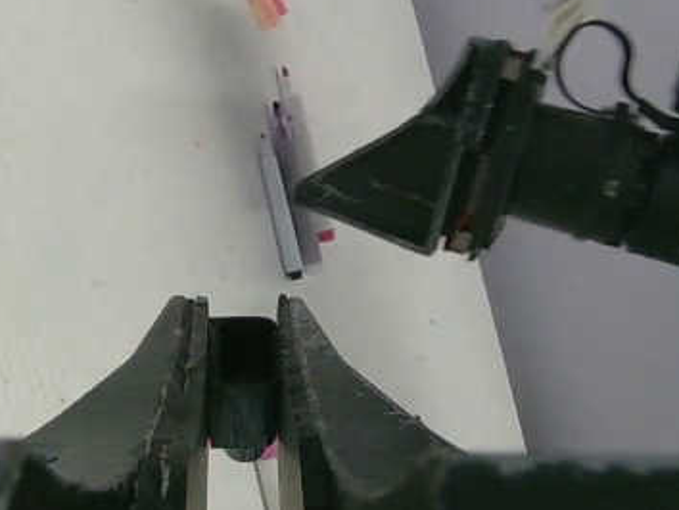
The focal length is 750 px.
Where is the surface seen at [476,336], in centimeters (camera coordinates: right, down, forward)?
(12.0, 7.2, 69.2)

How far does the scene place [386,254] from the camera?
55.7cm

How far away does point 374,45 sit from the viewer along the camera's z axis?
627 mm

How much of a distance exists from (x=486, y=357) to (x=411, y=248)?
363mm

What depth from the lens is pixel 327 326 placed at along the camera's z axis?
17.89 inches

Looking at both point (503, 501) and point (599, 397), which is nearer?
point (503, 501)

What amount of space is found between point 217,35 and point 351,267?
17.5 cm

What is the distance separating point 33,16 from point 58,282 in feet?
0.363

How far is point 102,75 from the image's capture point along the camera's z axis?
32.2 centimetres

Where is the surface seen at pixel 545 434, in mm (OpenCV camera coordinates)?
(202, 178, 785)

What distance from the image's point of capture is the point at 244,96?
1.399 ft

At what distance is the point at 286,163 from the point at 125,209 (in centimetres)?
14.4

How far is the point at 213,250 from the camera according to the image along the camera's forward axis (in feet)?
1.213

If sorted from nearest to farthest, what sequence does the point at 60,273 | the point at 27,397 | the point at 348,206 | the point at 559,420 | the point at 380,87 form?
the point at 27,397
the point at 60,273
the point at 348,206
the point at 380,87
the point at 559,420

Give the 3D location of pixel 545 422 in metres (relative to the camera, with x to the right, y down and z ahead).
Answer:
(0.202, 0.166, 0.784)

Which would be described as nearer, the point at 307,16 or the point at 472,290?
the point at 307,16

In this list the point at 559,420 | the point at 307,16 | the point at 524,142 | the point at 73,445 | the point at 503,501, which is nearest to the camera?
the point at 503,501

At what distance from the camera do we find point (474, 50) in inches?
13.20

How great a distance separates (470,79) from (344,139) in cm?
20.0

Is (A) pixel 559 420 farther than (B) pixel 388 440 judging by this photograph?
Yes

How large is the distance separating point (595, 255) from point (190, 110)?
0.492 metres

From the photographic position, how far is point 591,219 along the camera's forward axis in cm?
34.5

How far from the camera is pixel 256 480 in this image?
1.188 feet
